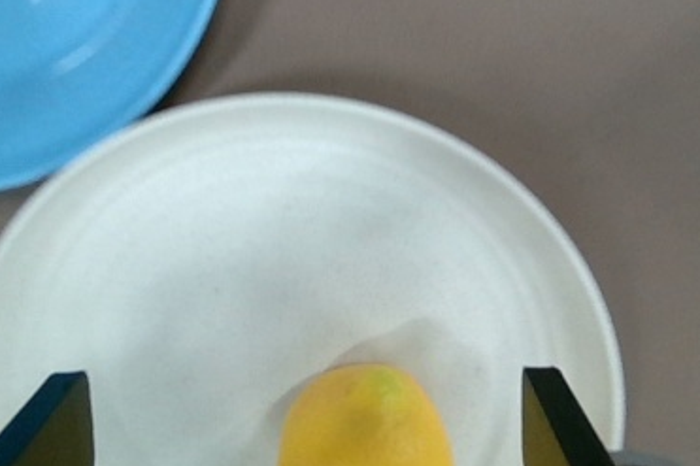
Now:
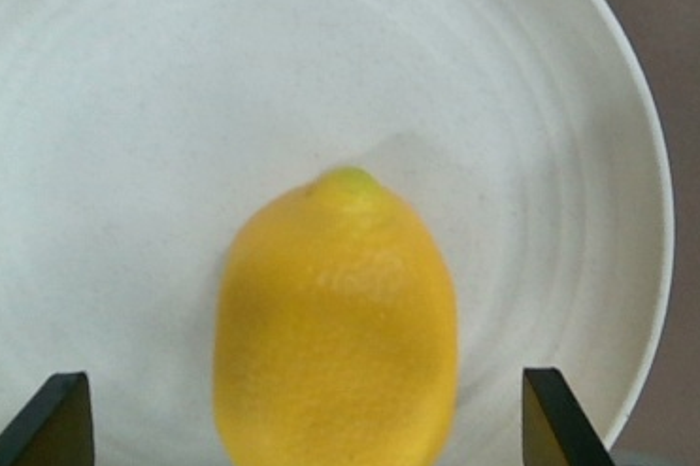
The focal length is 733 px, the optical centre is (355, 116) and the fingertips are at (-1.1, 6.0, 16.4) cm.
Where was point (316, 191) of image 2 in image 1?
[353, 390]
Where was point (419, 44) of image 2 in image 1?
[434, 254]
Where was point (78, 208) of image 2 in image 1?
[162, 363]
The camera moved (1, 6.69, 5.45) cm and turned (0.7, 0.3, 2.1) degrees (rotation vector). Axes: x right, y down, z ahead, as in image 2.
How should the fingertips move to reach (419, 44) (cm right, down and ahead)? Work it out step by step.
In image 1: (434, 254)
Lens distortion: small
Corrected for the turn = (434, 254) rotated by (-0.7, -0.3, -2.1) degrees = (435, 260)
Parallax in y = 260 - 44 = 216 px
Pixels from centre = 260 - 116 = 144 px
Depth = (focal length × move down - pixels from centre × move ahead) / parallax = (733 × 6.69 - 144 × 5.45) / 216 = (4903.77 - 784.8) / 216 = 4118.97 / 216 = 19.1 cm
Right of the camera = (x - centre x) × depth / focal length = (419 - 355) × 19.1 / 733 = 1.7 cm
Down from the camera = (y - centre y) × depth / focal length = (44 - 116) × 19.1 / 733 = -1.9 cm
Offset = (right, down, depth) - fingertips = (1.7, -1.9, 19.1) - (-1.1, 6.0, 16.4) = (2.8, -7.9, 2.7) cm
Between the fingers? no
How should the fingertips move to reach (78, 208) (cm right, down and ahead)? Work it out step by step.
In image 1: (162, 363)
Lens distortion: small
Corrected for the turn = (162, 363) rotated by (-0.7, -0.3, -2.1) degrees = (166, 380)
Parallax in y = 380 - 208 = 172 px
Pixels from centre = 380 - 116 = 264 px
Depth = (focal length × move down - pixels from centre × move ahead) / parallax = (733 × 6.69 - 264 × 5.45) / 172 = (4903.77 - 1438.8) / 172 = 3464.97 / 172 = 20.1 cm
Right of the camera = (x - centre x) × depth / focal length = (78 - 355) × 20.1 / 733 = -7.6 cm
Down from the camera = (y - centre y) × depth / focal length = (208 - 116) × 20.1 / 733 = 2.5 cm
Offset = (right, down, depth) - fingertips = (-7.6, 2.5, 20.1) - (-1.1, 6.0, 16.4) = (-6.5, -3.5, 3.7) cm
Between the fingers? no
